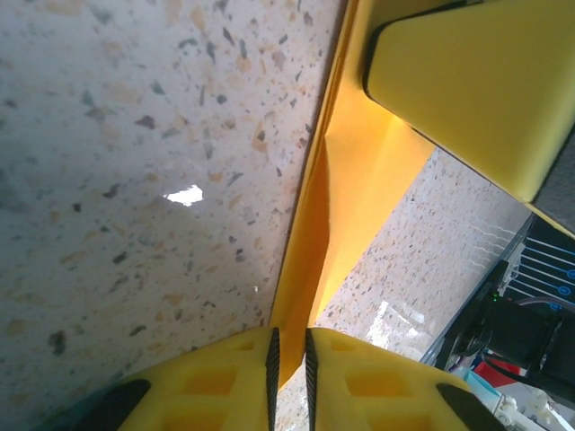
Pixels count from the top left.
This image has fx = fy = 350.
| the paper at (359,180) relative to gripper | Right by 2 cm / up by 4 cm / forward by 3 cm |
